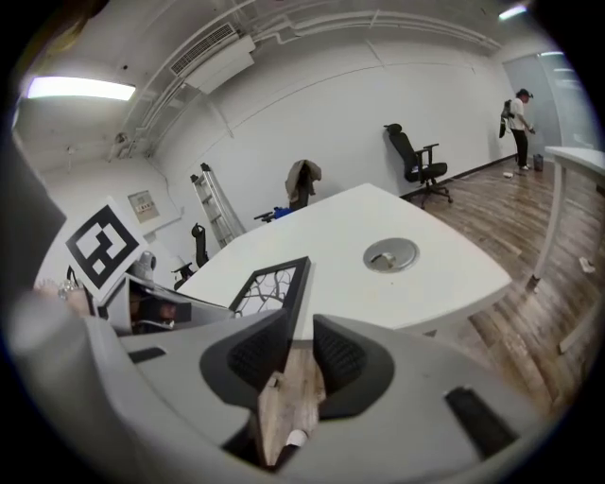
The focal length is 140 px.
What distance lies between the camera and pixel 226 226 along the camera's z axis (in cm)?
228.5

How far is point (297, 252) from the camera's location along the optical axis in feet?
0.99

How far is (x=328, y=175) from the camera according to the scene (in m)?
1.96

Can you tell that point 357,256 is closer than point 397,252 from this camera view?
No

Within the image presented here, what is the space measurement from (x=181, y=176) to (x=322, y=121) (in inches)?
104.90

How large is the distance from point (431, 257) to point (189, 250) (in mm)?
3327

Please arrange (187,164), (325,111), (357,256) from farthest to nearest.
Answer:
(187,164) → (325,111) → (357,256)

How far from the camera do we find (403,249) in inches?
6.55

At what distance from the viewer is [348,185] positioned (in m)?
1.99

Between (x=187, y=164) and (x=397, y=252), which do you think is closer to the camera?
(x=397, y=252)

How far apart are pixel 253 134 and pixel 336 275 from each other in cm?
238.5

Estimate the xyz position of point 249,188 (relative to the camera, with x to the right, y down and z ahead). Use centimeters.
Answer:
(-83.7, -82.4, 213.8)

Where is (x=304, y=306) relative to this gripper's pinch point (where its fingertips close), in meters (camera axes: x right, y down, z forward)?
(0.011, 0.029, 0.059)

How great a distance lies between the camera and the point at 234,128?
1735mm

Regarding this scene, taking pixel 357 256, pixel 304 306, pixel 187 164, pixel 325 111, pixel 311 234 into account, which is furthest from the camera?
pixel 187 164

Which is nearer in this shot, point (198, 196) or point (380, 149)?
point (380, 149)

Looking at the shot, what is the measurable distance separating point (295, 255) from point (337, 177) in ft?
6.53

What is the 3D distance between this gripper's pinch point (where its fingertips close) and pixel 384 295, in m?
0.10

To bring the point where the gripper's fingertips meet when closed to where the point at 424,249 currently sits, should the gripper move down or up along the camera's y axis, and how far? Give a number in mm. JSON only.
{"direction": "up", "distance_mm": 42}

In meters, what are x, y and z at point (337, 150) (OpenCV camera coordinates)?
(0.518, -1.264, 1.796)

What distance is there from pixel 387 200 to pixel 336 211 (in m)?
0.15

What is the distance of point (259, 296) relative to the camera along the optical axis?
199 millimetres

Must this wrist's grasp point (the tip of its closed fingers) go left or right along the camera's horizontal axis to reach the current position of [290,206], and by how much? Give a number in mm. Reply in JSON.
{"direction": "left", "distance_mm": 124}

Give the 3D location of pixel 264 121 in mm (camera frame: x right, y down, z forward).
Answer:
(-539, -1722, 1684)

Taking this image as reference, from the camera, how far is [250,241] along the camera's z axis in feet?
1.93

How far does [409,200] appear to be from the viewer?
185.4cm

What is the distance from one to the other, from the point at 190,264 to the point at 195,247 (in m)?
1.42
